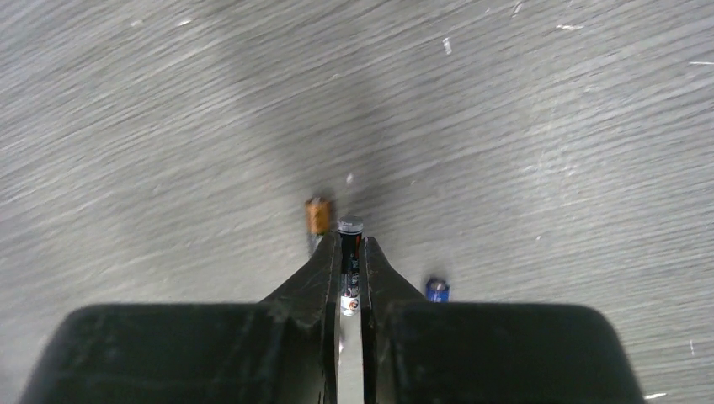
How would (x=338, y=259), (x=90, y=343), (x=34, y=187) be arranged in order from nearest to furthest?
(x=90, y=343) < (x=338, y=259) < (x=34, y=187)

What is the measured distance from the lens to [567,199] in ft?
0.468

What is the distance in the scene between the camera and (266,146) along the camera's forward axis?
0.156 metres

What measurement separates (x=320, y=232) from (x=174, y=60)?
95 millimetres

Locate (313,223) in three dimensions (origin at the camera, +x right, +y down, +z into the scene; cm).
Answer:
(-1.9, 0.9, 15.5)

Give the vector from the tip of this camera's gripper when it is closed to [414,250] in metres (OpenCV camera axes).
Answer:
(0.027, 0.004, 0.010)

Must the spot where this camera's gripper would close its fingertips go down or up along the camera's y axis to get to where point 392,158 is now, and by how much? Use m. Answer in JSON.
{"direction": "up", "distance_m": 0.035}

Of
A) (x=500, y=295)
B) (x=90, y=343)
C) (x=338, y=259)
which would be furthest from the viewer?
(x=500, y=295)

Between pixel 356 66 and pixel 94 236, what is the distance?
16.0 centimetres

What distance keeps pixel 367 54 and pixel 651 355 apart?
176mm

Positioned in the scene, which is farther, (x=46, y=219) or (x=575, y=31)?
(x=46, y=219)

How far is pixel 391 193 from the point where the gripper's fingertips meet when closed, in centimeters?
2.7

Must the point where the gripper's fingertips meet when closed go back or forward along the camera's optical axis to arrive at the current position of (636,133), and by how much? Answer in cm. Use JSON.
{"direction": "back", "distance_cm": 1.8}

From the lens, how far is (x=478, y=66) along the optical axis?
13.3cm

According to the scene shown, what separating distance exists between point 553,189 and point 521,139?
0.079 ft

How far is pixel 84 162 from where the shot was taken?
0.571 feet

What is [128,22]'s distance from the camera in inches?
5.88

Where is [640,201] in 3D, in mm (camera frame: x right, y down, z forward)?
(108, -1, 138)

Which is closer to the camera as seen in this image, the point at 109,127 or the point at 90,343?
the point at 90,343

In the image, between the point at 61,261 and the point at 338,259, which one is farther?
the point at 61,261

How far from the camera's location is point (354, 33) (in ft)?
0.447

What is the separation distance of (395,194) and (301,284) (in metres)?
0.072

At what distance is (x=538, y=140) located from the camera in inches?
5.41

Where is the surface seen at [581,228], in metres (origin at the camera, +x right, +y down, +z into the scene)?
(0.089, 0.010, 0.145)

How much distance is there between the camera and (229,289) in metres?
0.183

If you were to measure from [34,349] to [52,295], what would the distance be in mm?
48

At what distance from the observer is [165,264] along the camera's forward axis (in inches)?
7.28
